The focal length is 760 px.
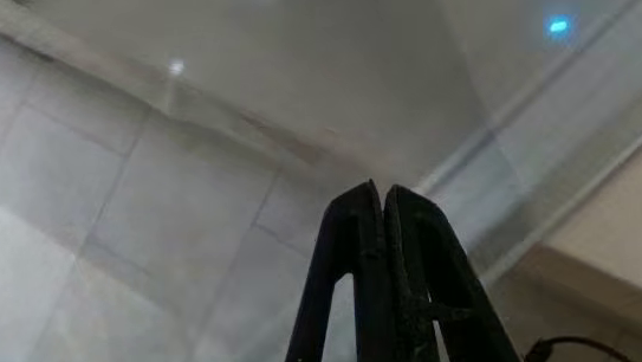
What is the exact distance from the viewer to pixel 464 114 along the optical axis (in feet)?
1.251

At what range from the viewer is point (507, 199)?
358 mm

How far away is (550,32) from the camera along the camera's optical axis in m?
0.373

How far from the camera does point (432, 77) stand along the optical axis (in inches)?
15.46

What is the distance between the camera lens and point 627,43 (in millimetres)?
356

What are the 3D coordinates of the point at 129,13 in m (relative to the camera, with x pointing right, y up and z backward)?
(-0.120, 0.103, -0.492)

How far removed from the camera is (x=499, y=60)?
0.380 meters

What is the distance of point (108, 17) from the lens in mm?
500

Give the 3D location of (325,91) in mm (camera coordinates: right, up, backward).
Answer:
(2, 46, -417)

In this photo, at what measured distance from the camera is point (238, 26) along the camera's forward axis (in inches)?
17.77

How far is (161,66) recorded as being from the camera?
18.48 inches
